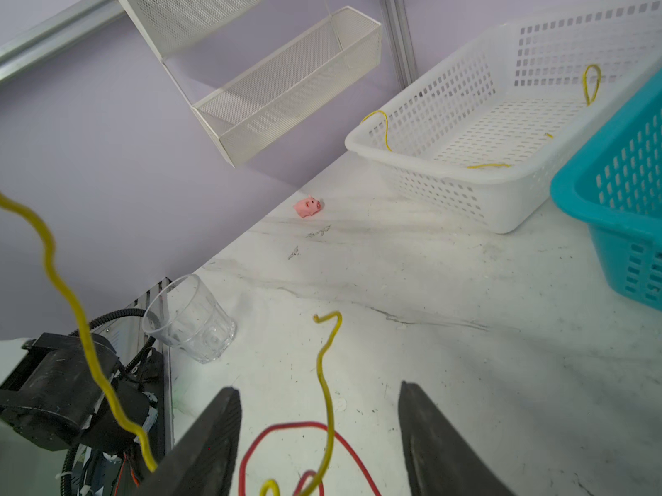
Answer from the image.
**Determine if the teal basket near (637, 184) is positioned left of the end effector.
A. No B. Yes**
A

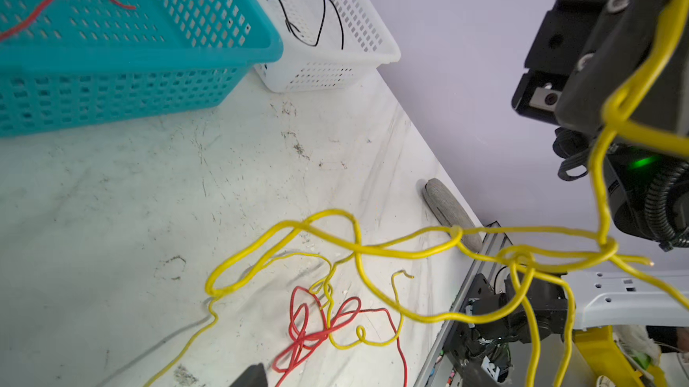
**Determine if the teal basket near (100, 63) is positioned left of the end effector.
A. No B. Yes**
B

